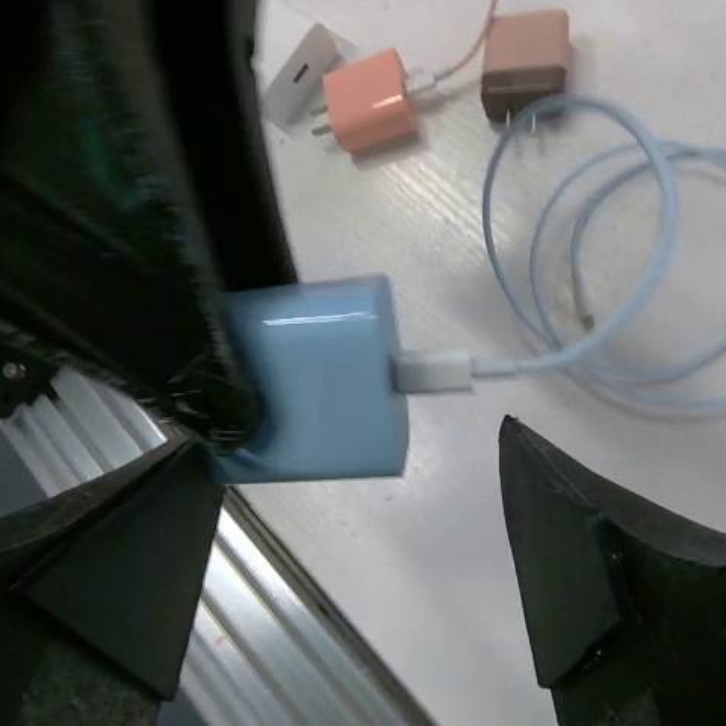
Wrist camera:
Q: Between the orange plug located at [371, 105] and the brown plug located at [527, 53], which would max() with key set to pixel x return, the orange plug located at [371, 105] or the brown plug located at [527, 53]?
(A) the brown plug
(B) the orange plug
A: (A) the brown plug
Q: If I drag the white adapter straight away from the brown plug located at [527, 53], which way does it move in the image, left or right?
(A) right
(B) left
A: (B) left
